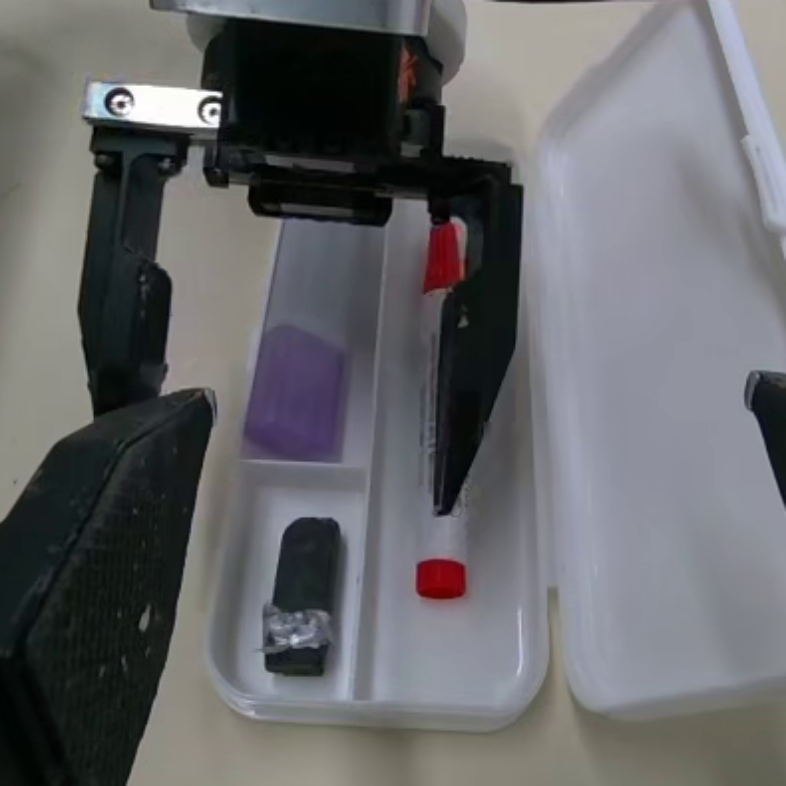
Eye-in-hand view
Before I do anything, I need to know how wide the small eraser is. In mm, please. -> 16 millimeters
longest dimension the small eraser
In mm, please. -> 41 millimeters
Kindly provide the distance between the small eraser and the red marker. In mm, please. -> 38 millimeters
